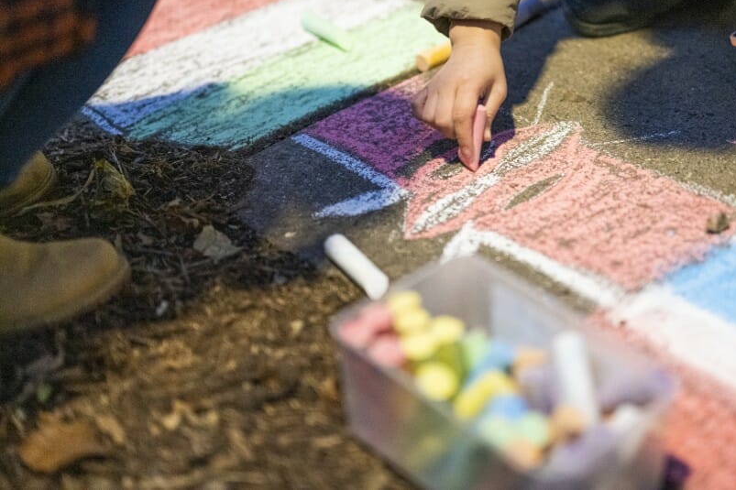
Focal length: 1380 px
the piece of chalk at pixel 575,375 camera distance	1034 mm
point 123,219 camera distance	1351 mm
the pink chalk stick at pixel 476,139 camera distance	1387 mm
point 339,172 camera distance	1421 mm
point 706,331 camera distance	1207 mm
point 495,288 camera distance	1131 mm
